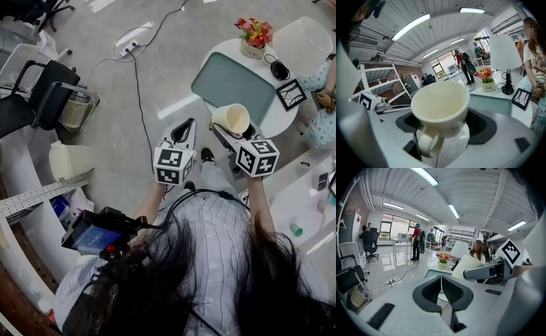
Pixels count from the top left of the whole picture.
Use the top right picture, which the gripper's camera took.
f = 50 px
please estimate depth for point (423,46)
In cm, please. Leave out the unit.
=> 248.3
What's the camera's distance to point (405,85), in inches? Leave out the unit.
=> 64.1
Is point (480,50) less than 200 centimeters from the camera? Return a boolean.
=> false
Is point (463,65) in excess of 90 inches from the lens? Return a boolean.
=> false
